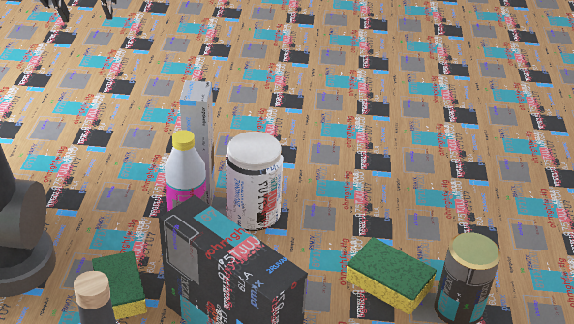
Looking through the camera, the jar seen at 254,180 is about 42.6 inches away.
Looking through the camera, the spot at pixel 464,309 is about 39.2 inches away.
Looking through the camera, the spot at pixel 328,283 is about 42.4 inches away.
Looking through the camera, the spot at pixel 466,269 is about 37.5 inches away.
Looking through the camera, the sponge seen at 123,283 is about 40.0 inches away.
Looking through the camera, the spot at pixel 228,293 is about 35.2 inches away.
